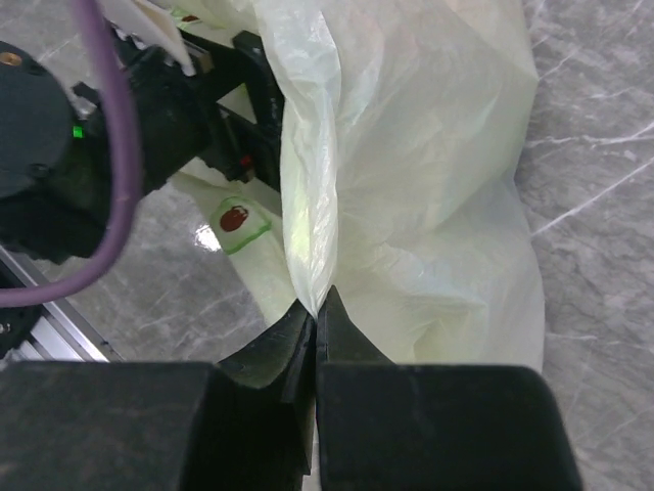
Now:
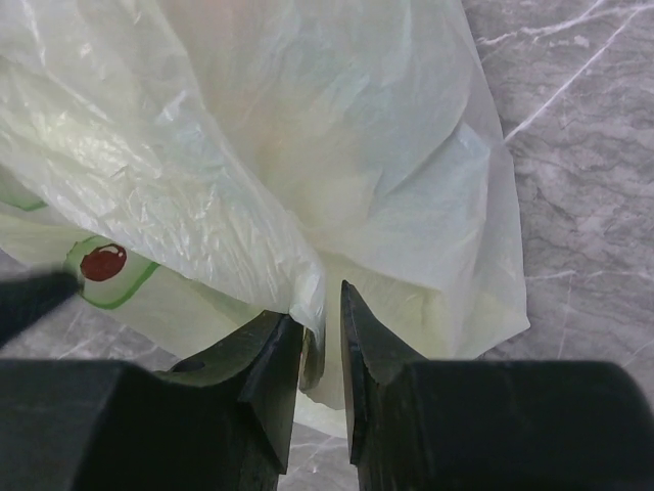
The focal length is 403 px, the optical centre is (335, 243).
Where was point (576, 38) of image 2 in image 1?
[626, 152]
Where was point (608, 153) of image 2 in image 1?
[638, 248]
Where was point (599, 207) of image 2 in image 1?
[624, 289]
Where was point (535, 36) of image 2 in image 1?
[593, 144]
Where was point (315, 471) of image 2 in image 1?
hidden
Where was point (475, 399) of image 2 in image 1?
on the gripper
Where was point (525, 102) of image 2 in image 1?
[577, 194]
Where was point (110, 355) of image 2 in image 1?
[187, 333]
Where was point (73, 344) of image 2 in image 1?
[156, 317]
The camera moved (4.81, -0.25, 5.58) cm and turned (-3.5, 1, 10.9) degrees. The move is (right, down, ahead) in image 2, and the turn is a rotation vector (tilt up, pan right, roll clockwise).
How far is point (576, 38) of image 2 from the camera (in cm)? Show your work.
Same point in image 1: (626, 152)
Lens distortion: small
Without the rotation = (626, 152) rotated by (3.5, -1, -10.9) degrees = (596, 74)
Shift in y = 74 - 38 = 36 px
Pixels from centre = 74 - 243 = -169 px
Depth = (focal length · move down - pixels from centre · move ahead) / shift = (403 · (-0.25) - (-169) · 5.58) / 36 = (-100.75 - (-943.02)) / 36 = 842.27 / 36 = 23.4 cm
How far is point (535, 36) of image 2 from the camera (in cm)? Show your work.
Same point in image 1: (593, 144)
Lens distortion: small
Without the rotation = (593, 144) rotated by (3.5, -1, -10.9) degrees = (563, 72)
Shift in y = 72 - 36 = 36 px
Pixels from centre = 72 - 243 = -171 px
Depth = (focal length · move down - pixels from centre · move ahead) / shift = (403 · (-0.25) - (-171) · 5.58) / 36 = (-100.75 - (-954.18)) / 36 = 853.43 / 36 = 23.7 cm
